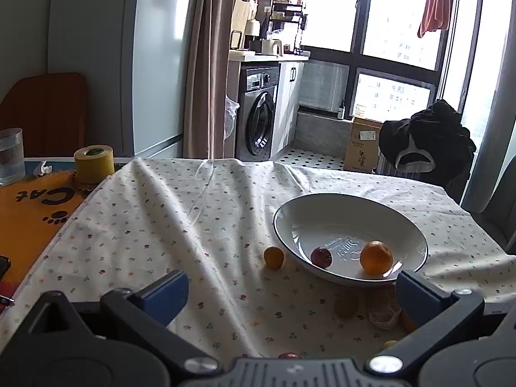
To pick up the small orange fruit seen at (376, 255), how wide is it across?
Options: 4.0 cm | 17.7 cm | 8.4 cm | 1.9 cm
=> 4.0 cm
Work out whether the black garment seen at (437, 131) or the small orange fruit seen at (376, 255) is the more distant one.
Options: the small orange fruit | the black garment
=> the black garment
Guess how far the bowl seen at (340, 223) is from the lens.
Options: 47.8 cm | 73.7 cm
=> 47.8 cm
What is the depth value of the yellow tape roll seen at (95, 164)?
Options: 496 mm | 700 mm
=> 496 mm
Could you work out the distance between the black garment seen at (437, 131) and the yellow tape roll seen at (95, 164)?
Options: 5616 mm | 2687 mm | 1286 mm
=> 1286 mm
